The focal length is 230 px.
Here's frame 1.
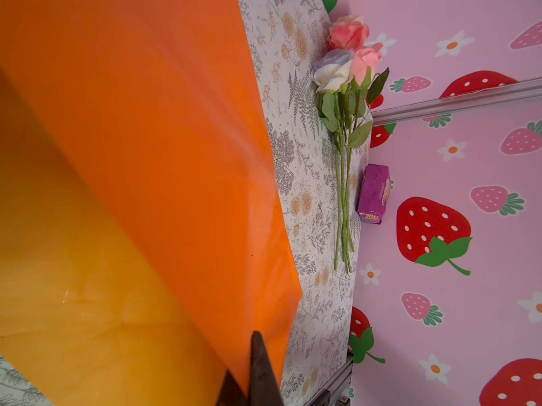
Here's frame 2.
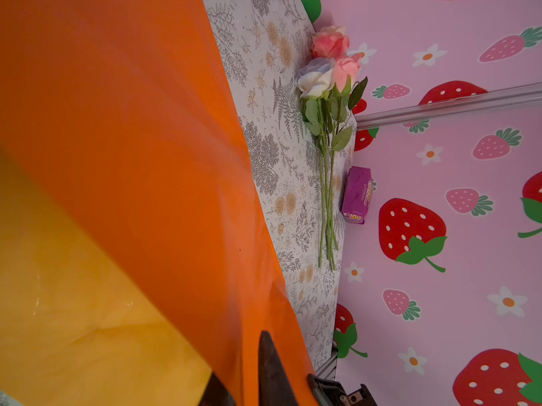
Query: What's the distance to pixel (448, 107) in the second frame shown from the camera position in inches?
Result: About 27.6 inches.
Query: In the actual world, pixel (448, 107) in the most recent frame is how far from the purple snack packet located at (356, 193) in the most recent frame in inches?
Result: 13.7 inches
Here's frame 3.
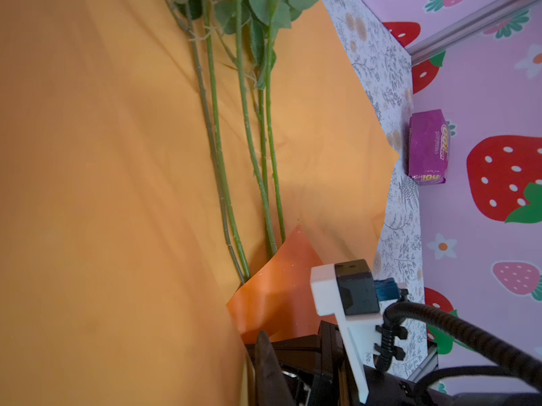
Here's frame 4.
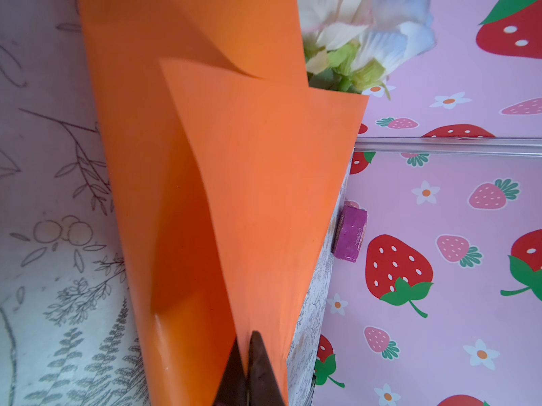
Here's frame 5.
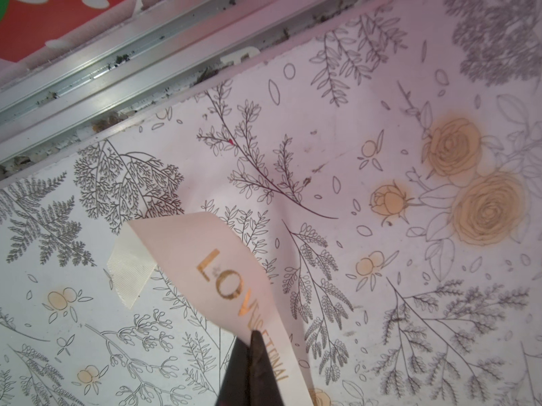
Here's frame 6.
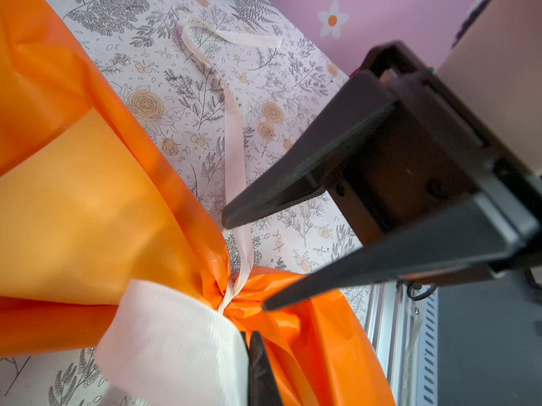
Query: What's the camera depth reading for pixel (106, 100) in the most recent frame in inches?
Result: It's roughly 5.7 inches from the lens.
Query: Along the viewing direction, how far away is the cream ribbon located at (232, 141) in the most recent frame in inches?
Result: Approximately 11.8 inches.
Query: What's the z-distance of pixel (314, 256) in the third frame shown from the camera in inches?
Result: Maybe 10.6 inches.
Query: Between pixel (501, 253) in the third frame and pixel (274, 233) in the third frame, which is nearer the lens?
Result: Pixel (274, 233) in the third frame is closer to the camera.
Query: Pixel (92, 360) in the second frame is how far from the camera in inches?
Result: Around 5.6 inches.
